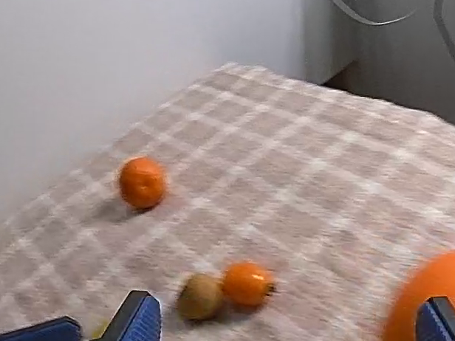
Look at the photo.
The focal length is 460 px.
Prompt: For someone looking through this camera's viewfinder, is the small orange fruit near (143, 179) on their left or right?
Response: Left

Prompt: If this photo were rotated 180 degrees, would the small orange fruit near (143, 179) end up right of centre?
Response: Yes

Prompt: Working up from the photo's lower edge, would the small orange fruit near (143, 179) be met later than the brown rough kiwi-like fruit near (201, 299)?
Response: Yes

